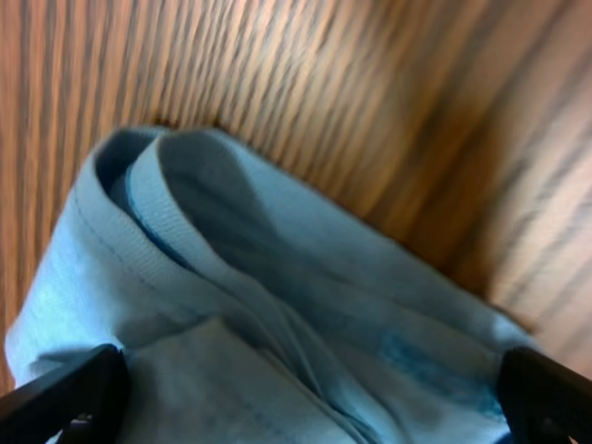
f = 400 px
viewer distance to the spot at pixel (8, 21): 90 mm
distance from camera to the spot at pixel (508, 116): 80 mm
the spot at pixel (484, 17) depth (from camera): 73 mm
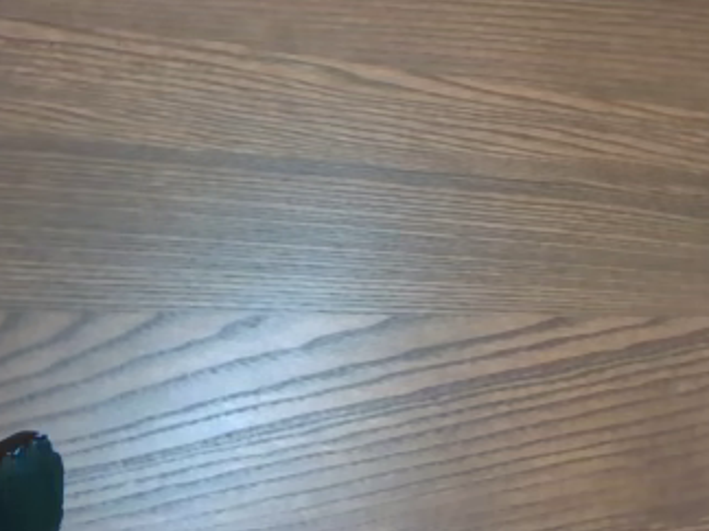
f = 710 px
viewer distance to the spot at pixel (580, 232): 446 mm
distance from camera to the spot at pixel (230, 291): 366 mm
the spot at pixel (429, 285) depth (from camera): 401 mm
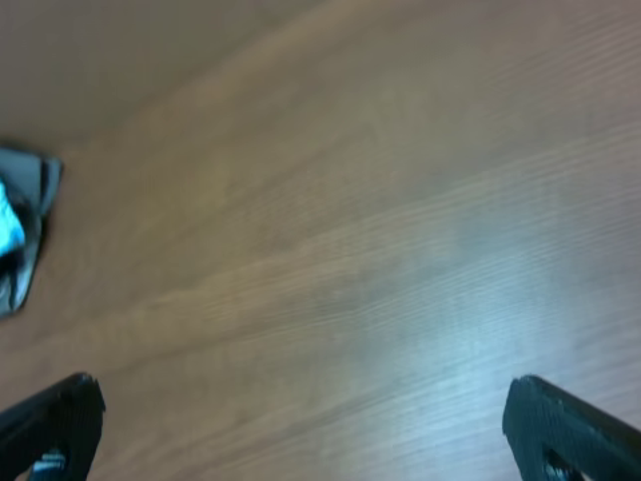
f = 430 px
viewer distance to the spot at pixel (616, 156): 374 mm
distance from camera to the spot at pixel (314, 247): 468 mm
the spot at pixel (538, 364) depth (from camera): 339 mm
